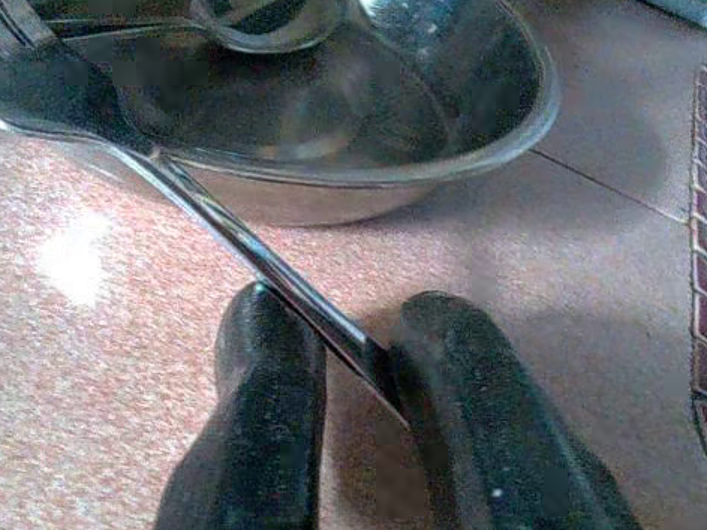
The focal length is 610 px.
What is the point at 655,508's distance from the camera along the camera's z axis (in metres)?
0.119

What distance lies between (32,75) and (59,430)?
68mm

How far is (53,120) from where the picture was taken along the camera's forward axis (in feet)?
0.363

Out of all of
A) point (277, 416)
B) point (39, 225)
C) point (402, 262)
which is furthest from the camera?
point (402, 262)

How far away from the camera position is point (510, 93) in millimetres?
169

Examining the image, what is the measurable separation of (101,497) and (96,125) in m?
0.068

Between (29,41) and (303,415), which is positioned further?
(29,41)

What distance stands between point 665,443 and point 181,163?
0.118 m

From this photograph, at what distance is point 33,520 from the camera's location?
0.287 ft

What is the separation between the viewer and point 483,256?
158 millimetres

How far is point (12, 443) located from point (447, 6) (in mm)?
174

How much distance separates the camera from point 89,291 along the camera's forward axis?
0.118 m

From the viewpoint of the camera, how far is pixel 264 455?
6.2 cm

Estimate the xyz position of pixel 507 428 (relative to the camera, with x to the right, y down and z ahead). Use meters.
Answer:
(0.016, 0.018, 0.064)

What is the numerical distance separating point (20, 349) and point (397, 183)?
0.247 feet

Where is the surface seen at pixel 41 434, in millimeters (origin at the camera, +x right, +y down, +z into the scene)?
(-52, 29, 97)

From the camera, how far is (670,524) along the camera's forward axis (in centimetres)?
11.7

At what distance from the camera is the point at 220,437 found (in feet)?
0.214

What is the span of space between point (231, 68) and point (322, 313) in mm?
103

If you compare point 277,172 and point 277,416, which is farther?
point 277,172

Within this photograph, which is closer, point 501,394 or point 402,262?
point 501,394

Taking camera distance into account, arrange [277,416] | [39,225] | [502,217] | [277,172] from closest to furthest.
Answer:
[277,416], [277,172], [39,225], [502,217]

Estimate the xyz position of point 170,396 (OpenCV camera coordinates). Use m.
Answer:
(-0.034, 0.024, 0.107)
